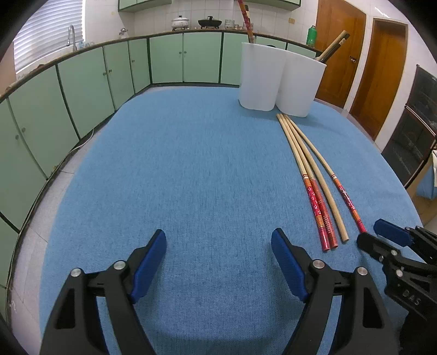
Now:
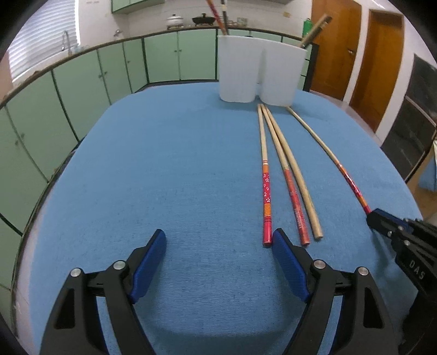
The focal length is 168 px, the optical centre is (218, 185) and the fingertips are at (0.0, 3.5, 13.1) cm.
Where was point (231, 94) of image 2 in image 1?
[252, 101]
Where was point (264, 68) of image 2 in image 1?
[285, 79]
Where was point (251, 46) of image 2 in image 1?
[276, 56]
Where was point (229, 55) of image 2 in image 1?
[253, 63]
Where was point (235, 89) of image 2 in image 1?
[256, 97]
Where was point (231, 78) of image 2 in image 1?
[253, 86]
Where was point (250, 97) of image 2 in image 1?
[270, 105]
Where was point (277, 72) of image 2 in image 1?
[298, 83]
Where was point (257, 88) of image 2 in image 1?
[276, 98]
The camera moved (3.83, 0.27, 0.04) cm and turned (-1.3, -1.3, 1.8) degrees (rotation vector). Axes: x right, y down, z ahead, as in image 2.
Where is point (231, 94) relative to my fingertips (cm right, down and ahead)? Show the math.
In image 1: (252, 101)
Lens distortion: too large to triangulate
Depth ~ 25.7 cm
Right of the camera ~ 2.2 cm
Down from the camera ~ -15.7 cm
From the fingertips = (right, down, depth) - fingertips = (2.2, -15.7, 25.7) - (0.0, 3.5, 13.1) = (2.2, -19.2, 12.6) cm
Between the fingers? no
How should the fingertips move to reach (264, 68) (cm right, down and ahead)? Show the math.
In image 1: (285, 79)
Lens distortion: too large to triangulate
Depth ~ 22.3 cm
Right of the camera ~ 7.6 cm
Down from the camera ~ -19.5 cm
From the fingertips = (right, down, depth) - fingertips = (7.6, -19.5, 22.3) - (0.0, 3.5, 13.1) = (7.6, -23.0, 9.2) cm
Between the fingers? no
